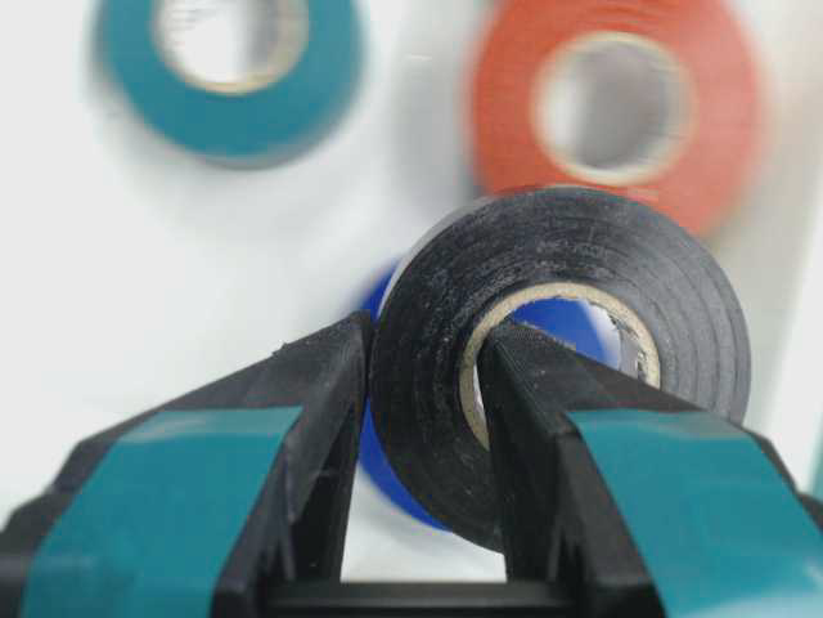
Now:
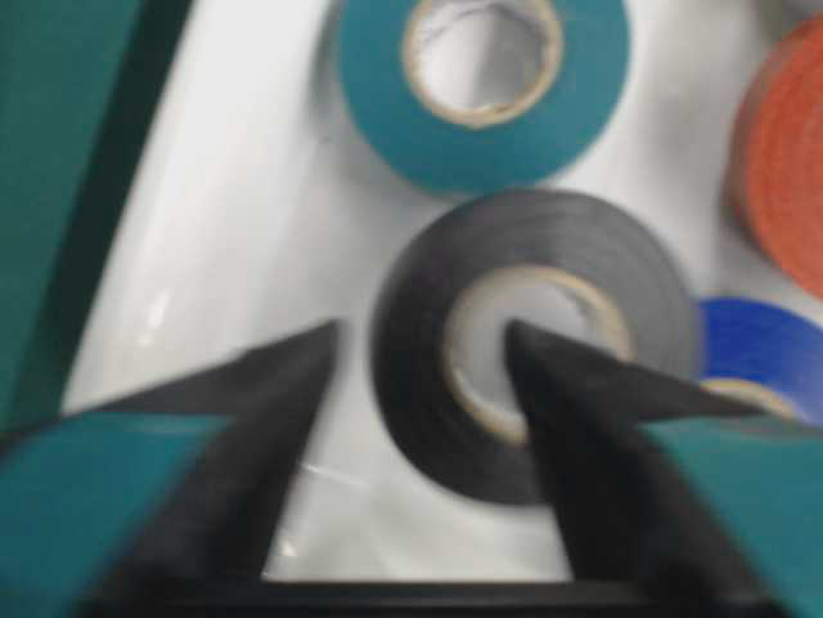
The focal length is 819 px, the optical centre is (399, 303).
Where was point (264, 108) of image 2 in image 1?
[52, 95]
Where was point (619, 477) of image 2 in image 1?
on the gripper
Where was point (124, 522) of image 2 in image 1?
on the gripper
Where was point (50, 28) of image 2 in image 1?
out of view
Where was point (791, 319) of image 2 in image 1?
hidden
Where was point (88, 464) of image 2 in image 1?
on the gripper
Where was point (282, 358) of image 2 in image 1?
on the gripper
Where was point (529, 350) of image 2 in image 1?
on the gripper
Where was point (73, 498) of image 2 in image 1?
on the gripper
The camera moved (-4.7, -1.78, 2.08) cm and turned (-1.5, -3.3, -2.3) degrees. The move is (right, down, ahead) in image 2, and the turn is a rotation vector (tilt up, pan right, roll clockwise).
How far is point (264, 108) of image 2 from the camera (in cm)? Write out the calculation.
In image 1: (52, 95)
Lens distortion: small
Corrected for the turn = (52, 95) rotated by (1.5, 3.3, 2.3) degrees = (113, 64)
Parallax in x = 113 - 264 = -151 px
Pixels from centre = 113 - 399 = -286 px
Depth = (focal length · move right - pixels from centre · move ahead) / parallax = (819 · (-4.7) - (-286) · 2.08) / (-151) = (-3849.3 - (-594.88)) / (-151) = -3254.42 / (-151) = 21.6 cm
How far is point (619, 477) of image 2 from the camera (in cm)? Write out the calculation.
In image 1: it moves with the camera, so can't triangulate
Depth ≈ 9.7 cm
